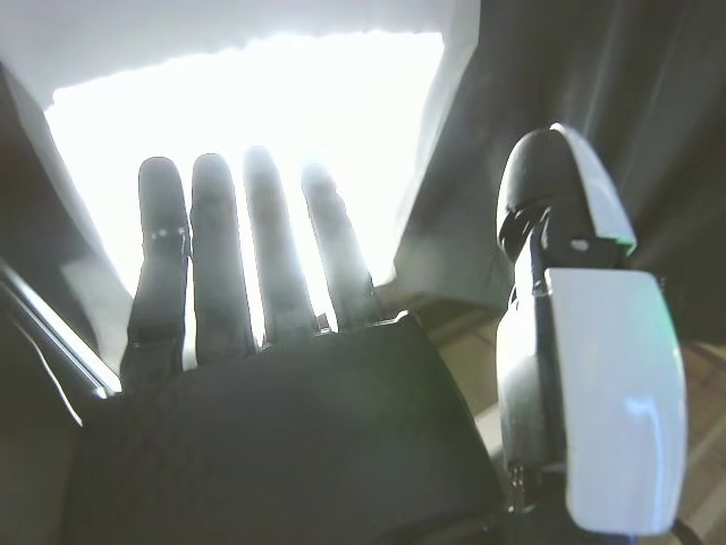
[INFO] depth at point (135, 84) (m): 0.345
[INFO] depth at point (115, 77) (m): 0.333
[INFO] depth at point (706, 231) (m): 0.703
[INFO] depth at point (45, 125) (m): 0.335
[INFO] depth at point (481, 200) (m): 0.790
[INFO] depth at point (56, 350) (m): 0.376
